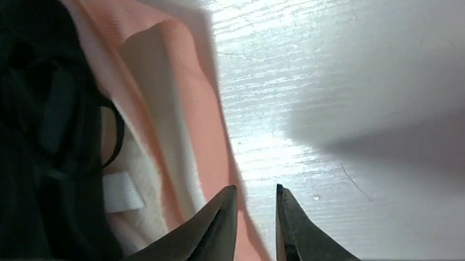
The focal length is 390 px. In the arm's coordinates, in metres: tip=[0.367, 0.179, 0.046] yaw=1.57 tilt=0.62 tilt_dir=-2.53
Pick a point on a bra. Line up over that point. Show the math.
Bra: at (14, 110)
Where the gripper would land: (285, 164)
Offset right in the picture ≈ -0.120 m
Offset up in the picture ≈ 0.023 m
Picture right, in the arm's axes = (cos(yaw), sin(yaw)) = (cos(1.57), sin(1.57)) = (0.001, 1.000)
Picture up, in the arm's axes = (-sin(yaw), cos(yaw)) = (-1.000, 0.001)
Move = offset right × picture right + offset up × picture up = -0.120 × (0.001, 1.000) + 0.023 × (-1.000, 0.001) = (-0.023, -0.120) m
New position = tip + move = (0.367, 0.179) + (-0.023, -0.120) = (0.344, 0.059) m
Length of the move = √((-0.023)² + (-0.120)²) = 0.122 m
Lined up before moving (within 0.02 m)? 0.122 ≥ 0.02, so no
